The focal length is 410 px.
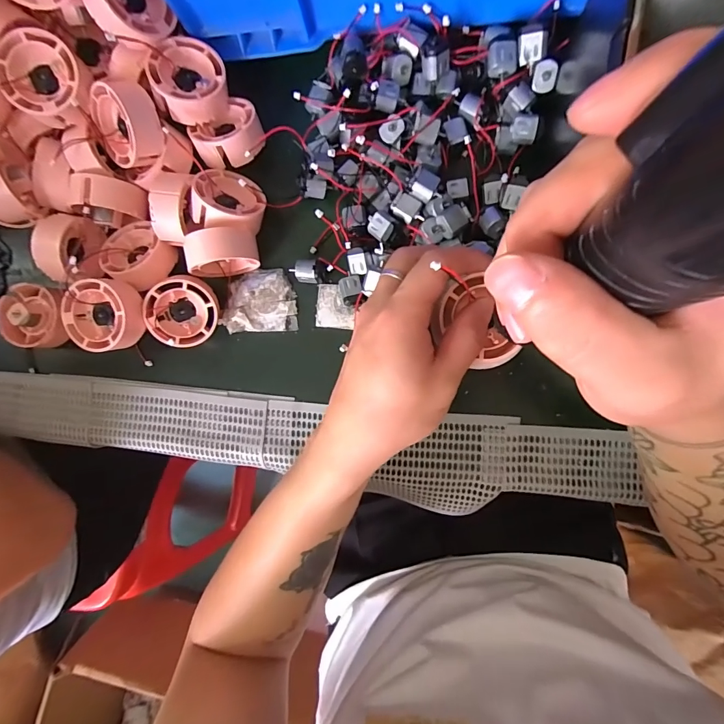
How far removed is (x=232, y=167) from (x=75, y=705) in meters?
1.063

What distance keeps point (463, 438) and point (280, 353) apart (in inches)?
6.63

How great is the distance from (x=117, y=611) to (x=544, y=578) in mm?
933

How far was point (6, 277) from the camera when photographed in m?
0.386

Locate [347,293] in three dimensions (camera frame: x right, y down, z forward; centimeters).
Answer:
(-1.2, -5.4, 32.5)

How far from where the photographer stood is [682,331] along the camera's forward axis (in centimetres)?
11.3

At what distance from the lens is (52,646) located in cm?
92.7

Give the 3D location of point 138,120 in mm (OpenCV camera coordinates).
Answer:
(-160, -172, 293)

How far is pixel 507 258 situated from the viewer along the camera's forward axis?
0.115 m

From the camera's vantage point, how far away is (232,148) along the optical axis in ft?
1.030

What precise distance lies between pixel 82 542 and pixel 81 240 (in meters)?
0.390

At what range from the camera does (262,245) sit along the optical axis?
0.340m

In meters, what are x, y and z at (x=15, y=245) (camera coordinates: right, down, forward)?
(-0.329, -0.111, 0.389)

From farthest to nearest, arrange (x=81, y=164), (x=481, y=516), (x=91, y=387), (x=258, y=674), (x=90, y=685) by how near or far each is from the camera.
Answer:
(x=90, y=685)
(x=481, y=516)
(x=91, y=387)
(x=81, y=164)
(x=258, y=674)

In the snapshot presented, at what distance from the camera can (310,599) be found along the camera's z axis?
0.980 feet

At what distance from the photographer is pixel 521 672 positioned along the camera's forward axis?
0.261 m

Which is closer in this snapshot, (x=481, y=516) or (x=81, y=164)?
(x=81, y=164)

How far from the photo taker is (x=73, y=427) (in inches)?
14.67

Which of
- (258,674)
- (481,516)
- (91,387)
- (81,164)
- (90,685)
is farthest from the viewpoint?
(90,685)

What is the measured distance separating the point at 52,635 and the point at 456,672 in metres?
1.107

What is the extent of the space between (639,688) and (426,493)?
17.8cm

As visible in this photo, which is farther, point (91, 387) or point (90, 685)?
point (90, 685)

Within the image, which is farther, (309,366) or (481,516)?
(481,516)
